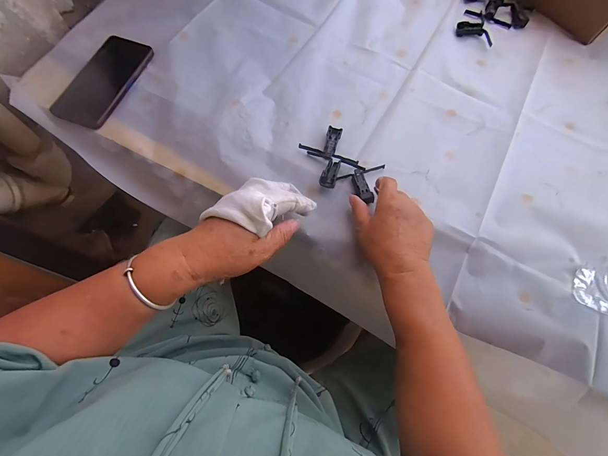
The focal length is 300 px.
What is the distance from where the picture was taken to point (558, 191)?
15.77 inches

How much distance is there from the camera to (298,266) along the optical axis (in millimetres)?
412

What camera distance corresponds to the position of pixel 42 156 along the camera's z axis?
55.6 cm

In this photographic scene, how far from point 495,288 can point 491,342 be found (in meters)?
0.062

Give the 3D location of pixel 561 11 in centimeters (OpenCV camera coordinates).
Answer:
(45.6, -38.3, 52.7)

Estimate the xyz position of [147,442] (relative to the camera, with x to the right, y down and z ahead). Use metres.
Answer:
(-0.099, 0.136, 0.189)

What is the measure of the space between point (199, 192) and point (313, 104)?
0.214m

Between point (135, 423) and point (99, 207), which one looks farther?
point (99, 207)

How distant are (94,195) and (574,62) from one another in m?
1.085

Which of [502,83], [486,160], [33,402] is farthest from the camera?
[502,83]

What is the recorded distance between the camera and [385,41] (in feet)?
1.651

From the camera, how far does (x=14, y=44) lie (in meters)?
0.496

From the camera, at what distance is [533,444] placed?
2.500 feet

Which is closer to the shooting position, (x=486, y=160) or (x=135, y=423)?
(x=135, y=423)

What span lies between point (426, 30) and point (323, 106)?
0.247 metres

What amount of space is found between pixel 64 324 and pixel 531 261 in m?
0.494

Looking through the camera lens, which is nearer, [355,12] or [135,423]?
[135,423]

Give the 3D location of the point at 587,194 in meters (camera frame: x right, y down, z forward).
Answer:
(0.378, -0.044, 0.397)

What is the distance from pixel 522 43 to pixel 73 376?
75.2 cm

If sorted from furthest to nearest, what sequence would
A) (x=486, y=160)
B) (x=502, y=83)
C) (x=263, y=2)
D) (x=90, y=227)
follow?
(x=90, y=227) > (x=263, y=2) > (x=502, y=83) > (x=486, y=160)

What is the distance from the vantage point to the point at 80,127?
0.426 m

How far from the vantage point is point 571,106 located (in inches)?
18.24

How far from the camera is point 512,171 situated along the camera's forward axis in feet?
1.350
